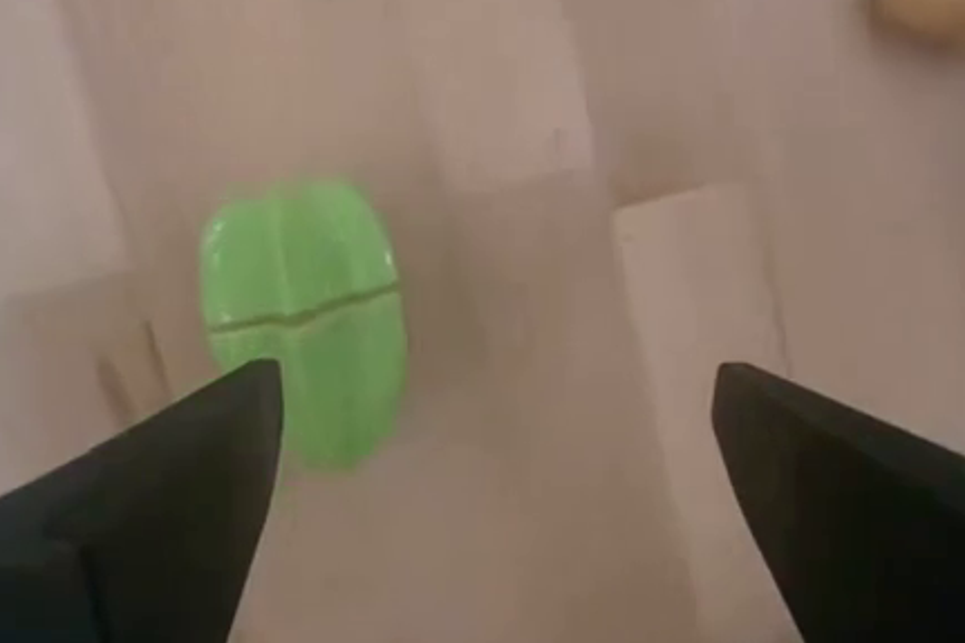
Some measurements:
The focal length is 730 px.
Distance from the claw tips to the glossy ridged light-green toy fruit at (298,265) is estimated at 9.0 cm.
